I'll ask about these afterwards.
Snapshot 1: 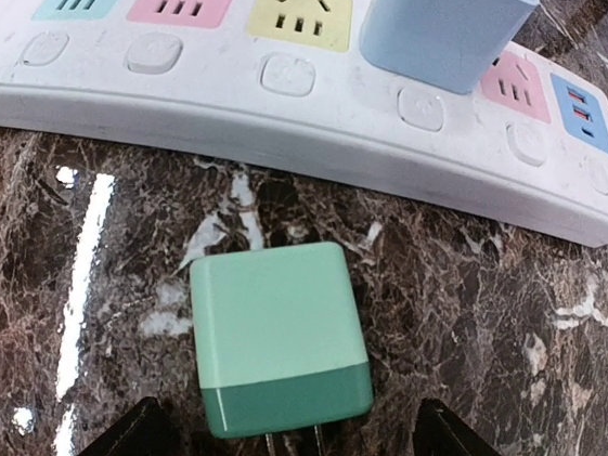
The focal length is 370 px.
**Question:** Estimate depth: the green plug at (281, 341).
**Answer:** approx. 8.2 centimeters

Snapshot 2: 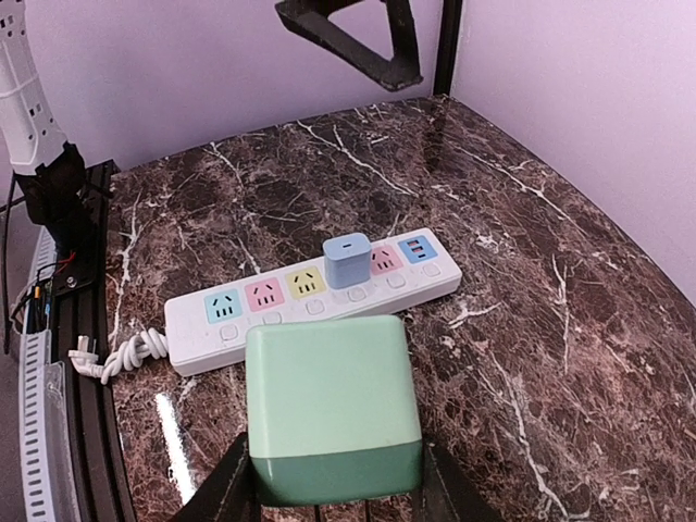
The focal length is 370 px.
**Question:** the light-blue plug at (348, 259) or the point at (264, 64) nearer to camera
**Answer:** the light-blue plug at (348, 259)

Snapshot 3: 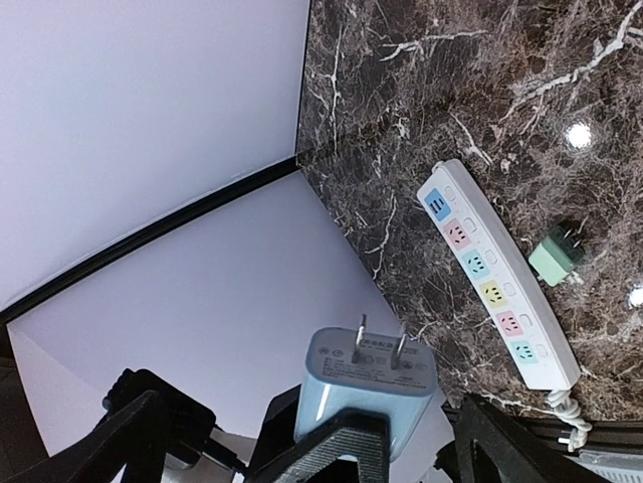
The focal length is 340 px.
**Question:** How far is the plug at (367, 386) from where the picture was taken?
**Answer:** approx. 9.4 centimeters

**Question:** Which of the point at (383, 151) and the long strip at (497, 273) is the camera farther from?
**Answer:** the point at (383, 151)

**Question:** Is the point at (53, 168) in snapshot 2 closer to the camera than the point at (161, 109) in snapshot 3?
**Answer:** yes

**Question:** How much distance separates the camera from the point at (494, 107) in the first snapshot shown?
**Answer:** approx. 11.4 centimeters

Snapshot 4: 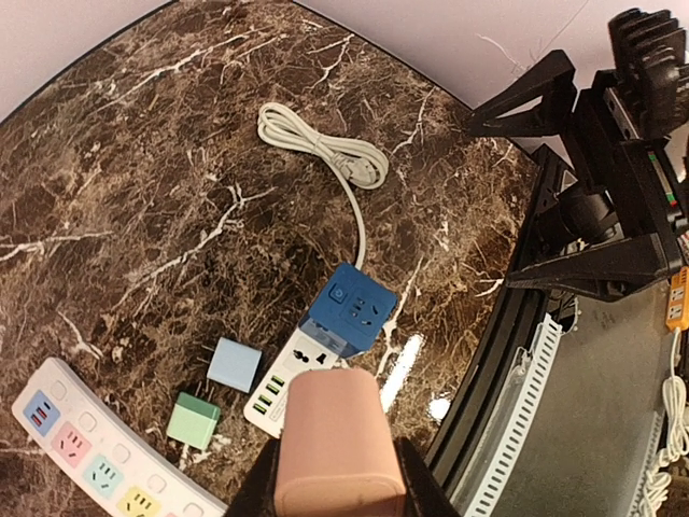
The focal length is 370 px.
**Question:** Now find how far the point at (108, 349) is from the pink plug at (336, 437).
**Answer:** approx. 33.7 centimeters

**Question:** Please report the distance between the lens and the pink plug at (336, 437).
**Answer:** approx. 7.5 centimeters

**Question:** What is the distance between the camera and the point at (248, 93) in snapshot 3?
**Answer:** approx. 60.7 centimeters

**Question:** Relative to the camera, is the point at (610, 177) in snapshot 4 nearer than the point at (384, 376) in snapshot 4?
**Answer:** yes

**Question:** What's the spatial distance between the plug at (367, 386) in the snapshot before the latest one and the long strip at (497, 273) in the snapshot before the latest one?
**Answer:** approx. 31.2 centimeters

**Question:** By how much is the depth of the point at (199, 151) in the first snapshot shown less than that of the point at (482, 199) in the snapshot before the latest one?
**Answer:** 22.7 centimeters

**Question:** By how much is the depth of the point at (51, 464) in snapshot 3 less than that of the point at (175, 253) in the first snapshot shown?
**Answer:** 6.3 centimeters

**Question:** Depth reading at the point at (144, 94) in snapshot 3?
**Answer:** approx. 47.6 centimeters

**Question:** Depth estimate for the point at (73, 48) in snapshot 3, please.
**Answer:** approx. 33.3 centimeters

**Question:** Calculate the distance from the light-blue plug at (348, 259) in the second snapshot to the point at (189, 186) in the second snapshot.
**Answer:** approx. 32.1 centimeters

